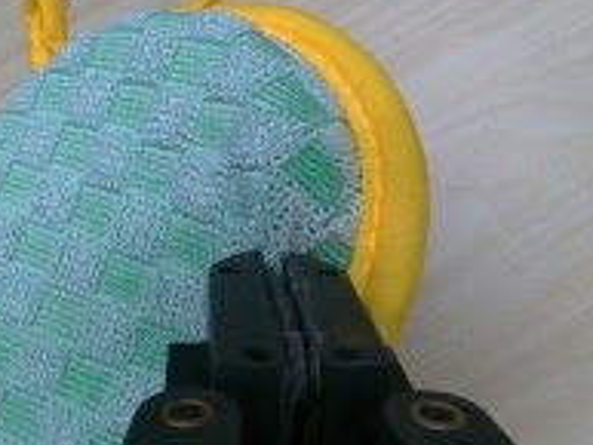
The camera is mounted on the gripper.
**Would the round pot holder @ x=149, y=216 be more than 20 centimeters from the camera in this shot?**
no

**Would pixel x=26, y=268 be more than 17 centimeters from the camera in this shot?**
no

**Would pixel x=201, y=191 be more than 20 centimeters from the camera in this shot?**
no

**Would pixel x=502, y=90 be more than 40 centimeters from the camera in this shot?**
no

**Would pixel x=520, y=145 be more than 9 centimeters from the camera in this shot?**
yes

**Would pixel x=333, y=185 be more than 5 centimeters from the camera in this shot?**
yes

